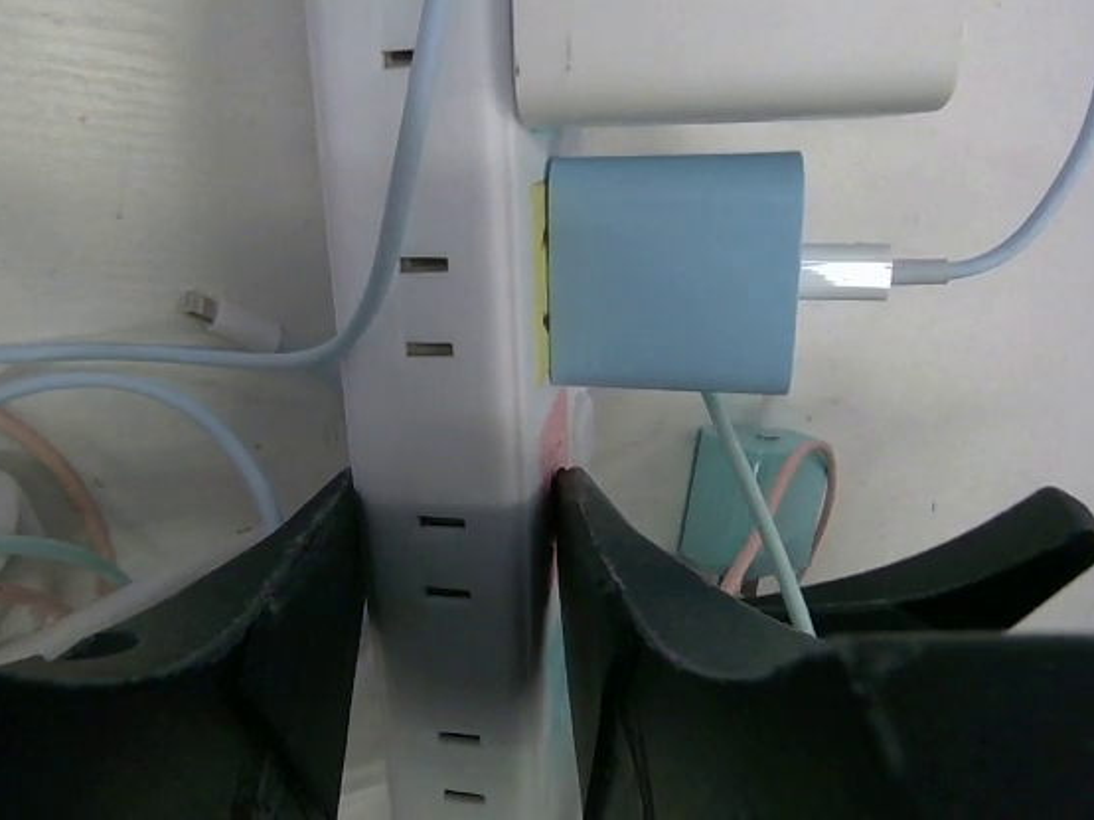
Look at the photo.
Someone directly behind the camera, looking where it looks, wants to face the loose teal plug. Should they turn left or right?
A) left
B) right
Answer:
B
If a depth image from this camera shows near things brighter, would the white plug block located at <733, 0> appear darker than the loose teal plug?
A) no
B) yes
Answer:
A
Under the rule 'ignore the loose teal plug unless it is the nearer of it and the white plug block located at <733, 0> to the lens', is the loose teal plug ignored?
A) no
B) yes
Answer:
B
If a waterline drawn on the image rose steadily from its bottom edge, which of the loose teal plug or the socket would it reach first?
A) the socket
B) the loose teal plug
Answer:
B
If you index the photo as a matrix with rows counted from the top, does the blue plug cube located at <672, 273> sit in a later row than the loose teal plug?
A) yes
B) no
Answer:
B
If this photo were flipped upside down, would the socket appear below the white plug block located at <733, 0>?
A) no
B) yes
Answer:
A
